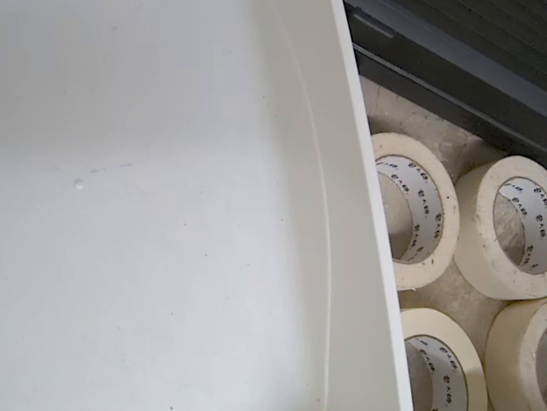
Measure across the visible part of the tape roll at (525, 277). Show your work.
Real size ≈ 11.8 cm
Edges: (514, 156), (514, 299)
Size in pixels = 299 − 156 = 143 px
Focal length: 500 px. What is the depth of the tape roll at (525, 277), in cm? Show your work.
Depth = focal length × real size ÷ size in pixels = 500 × 11.8 ÷ 143 = 41.3 cm
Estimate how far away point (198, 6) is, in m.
0.382
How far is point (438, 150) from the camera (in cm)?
46.1
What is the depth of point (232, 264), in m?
0.355
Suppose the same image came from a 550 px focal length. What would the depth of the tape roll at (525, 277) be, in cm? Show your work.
Depth = focal length × real size ÷ size in pixels = 550 × 11.8 ÷ 143 = 45.4 cm
